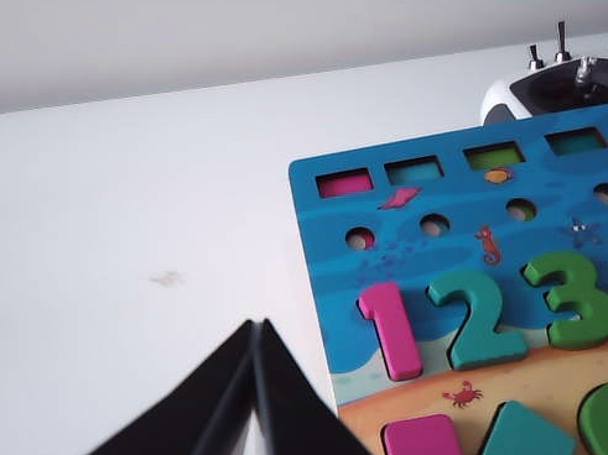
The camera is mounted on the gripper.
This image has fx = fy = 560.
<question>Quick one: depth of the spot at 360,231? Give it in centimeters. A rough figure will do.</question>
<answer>Estimated at 25 cm.</answer>
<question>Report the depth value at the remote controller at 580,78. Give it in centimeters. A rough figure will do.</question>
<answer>Its depth is about 33 cm.</answer>
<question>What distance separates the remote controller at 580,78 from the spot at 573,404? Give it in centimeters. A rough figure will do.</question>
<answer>It's about 20 cm.</answer>
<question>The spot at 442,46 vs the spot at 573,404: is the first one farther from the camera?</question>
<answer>Yes</answer>
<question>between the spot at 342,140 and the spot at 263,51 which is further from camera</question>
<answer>The spot at 263,51.</answer>
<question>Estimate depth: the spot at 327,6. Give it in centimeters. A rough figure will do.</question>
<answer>Roughly 50 cm.</answer>
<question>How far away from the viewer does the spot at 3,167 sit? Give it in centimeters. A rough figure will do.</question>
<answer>It's about 44 cm away.</answer>
